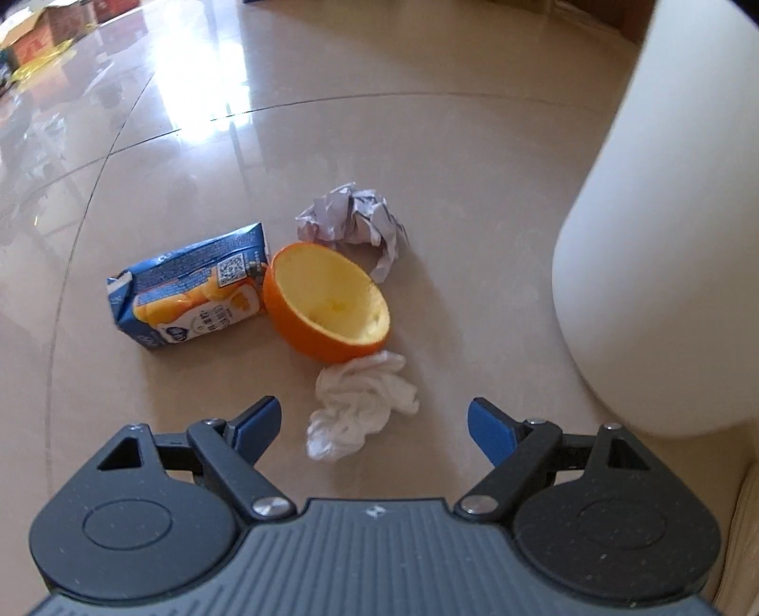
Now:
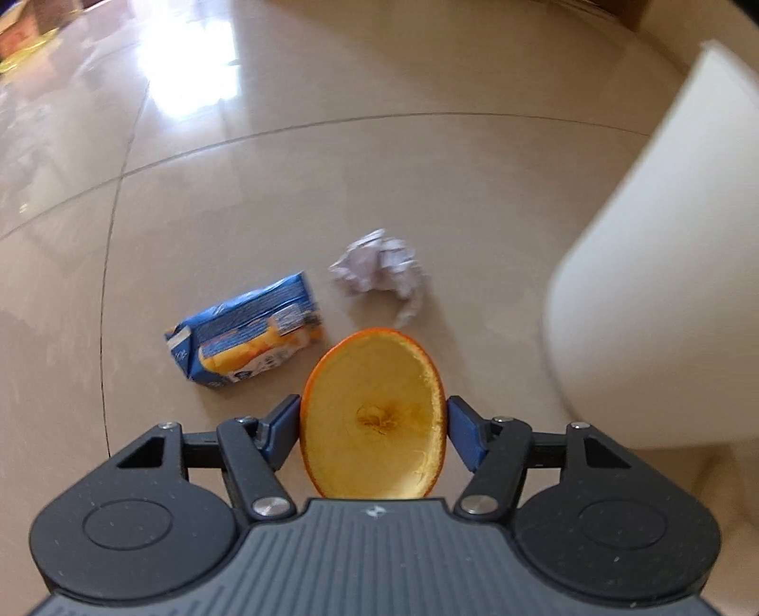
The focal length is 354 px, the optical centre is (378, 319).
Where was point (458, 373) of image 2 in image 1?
[445, 331]
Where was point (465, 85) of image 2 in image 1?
[456, 73]
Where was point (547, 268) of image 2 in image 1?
[548, 230]
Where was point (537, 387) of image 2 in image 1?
[546, 355]
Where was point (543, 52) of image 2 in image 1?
[537, 53]
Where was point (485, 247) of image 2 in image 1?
[476, 206]
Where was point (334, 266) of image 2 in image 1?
[299, 216]
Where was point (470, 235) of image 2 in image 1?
[460, 194]
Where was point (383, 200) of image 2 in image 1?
[364, 163]
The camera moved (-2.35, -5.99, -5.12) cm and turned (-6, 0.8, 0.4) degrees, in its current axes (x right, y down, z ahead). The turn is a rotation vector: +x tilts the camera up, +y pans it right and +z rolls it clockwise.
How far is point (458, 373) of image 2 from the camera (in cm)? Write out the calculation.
In image 1: (445, 331)
Lens distortion: small
Corrected for the turn = (445, 331) rotated by (6, -0.8, -0.4) degrees = (440, 293)
Disparity in y = 293 - 373 = -80 px
Pixels from centre = 293 - 319 = -26 px
Depth = (focal length · move down - pixels from centre · move ahead) / disparity = (354 · (-5.99) - (-26) · (-5.12)) / (-80) = (-2120.46 - 133.12) / (-80) = -2253.58 / (-80) = 28.2 cm
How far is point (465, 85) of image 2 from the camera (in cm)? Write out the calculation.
In image 1: (456, 73)
Lens distortion: too large to triangulate
Depth ≈ 44.4 cm
